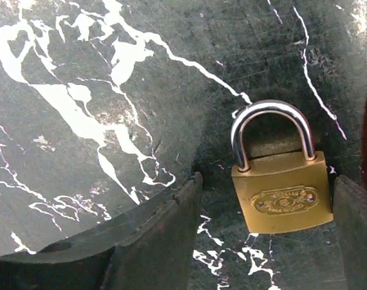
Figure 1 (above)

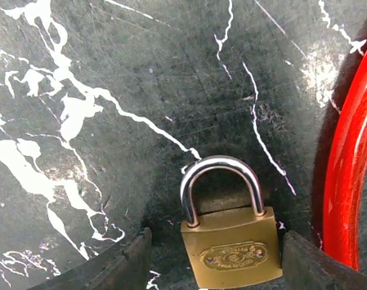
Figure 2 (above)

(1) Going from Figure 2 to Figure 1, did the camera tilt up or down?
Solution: down
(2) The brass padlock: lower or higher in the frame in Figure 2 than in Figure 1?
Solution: lower
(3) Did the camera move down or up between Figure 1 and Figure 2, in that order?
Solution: up
